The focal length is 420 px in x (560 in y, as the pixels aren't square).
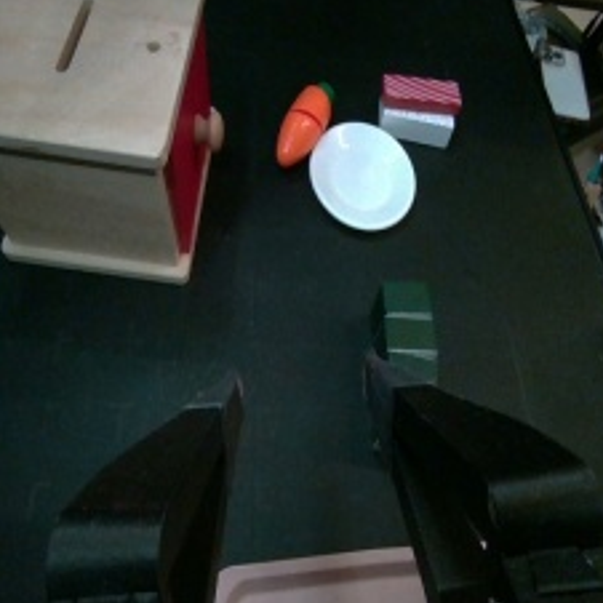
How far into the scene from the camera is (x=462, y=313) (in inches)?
14.48

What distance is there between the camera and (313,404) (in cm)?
32.4

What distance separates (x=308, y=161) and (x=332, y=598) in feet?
0.972

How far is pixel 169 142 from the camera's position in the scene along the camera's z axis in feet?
0.878

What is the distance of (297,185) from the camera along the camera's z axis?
1.340ft

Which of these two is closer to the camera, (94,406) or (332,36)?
(94,406)

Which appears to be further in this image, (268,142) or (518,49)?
(518,49)

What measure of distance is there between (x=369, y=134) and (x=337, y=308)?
0.166 m

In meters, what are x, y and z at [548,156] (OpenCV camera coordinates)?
(0.271, -0.120, 0.462)

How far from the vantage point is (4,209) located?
0.312 m

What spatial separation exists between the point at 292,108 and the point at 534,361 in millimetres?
288

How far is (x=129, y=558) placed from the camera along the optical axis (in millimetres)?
67

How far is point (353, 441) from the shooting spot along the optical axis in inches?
12.41

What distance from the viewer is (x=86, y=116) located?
266 millimetres

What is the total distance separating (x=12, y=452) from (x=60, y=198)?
140 millimetres

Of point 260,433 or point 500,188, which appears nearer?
point 260,433

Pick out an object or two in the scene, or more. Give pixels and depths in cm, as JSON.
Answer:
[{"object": "dark green block", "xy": [406, 326], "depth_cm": 30.6}, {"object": "bare bench", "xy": [196, 348], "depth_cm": 33.1}, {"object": "wooden box", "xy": [84, 113], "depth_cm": 26.7}, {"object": "small red-and-white block", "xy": [422, 105], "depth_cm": 44.5}, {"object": "carrot", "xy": [305, 124], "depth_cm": 41.8}, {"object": "white plate", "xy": [364, 177], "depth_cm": 42.2}]

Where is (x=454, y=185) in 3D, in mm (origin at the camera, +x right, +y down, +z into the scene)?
(156, -89, 430)
